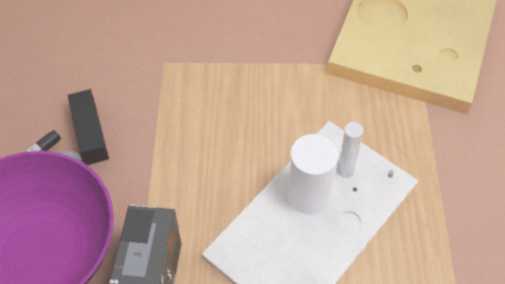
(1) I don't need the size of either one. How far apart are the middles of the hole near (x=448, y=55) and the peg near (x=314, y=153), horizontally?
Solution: approx. 0.207 meters
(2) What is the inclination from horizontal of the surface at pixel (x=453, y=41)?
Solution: approx. 0 degrees
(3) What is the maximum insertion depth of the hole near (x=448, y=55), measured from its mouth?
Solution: approx. 0.003 meters
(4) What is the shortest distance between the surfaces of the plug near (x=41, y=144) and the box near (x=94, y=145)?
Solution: approx. 0.015 meters
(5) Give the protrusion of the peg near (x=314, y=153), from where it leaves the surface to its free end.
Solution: approx. 0.069 meters
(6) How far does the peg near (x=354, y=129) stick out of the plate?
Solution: approx. 0.066 meters
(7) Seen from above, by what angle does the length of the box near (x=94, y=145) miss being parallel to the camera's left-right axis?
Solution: approx. 71 degrees
